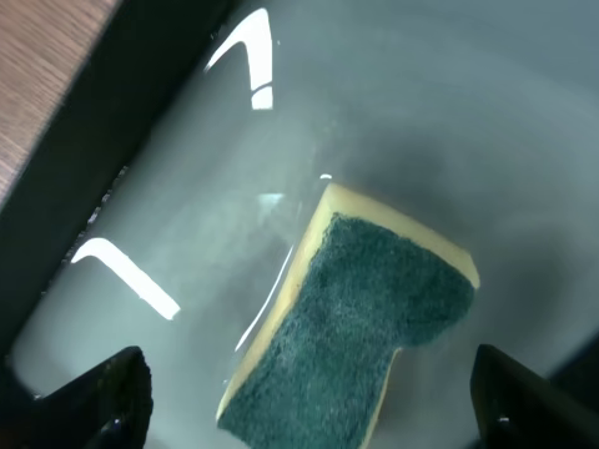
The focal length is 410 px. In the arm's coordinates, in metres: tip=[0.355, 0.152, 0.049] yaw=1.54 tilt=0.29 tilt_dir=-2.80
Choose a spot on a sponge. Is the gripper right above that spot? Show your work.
Sponge: at (381, 282)
Where the gripper would land: (319, 316)
Offset right in the picture: about 0.019 m
Offset up in the picture: about 0.013 m
Picture right, in the arm's axes = (cos(yaw), sin(yaw)) = (cos(1.54), sin(1.54)) = (0.031, 1.000)
Picture up, in the arm's axes = (-sin(yaw), cos(yaw)) = (-1.000, 0.031)
Move = offset right * picture right + offset up * picture up = 0.019 * (0.031, 1.000) + 0.013 * (-1.000, 0.031) = (-0.012, 0.019) m
New position = tip + move = (0.355, 0.152) + (-0.012, 0.019) = (0.343, 0.171) m
Distance to move = sqrt((-0.012)^2 + 0.019^2) = 0.022 m
Lined up (within 0.02 m)? 0.022 >= 0.02, so no
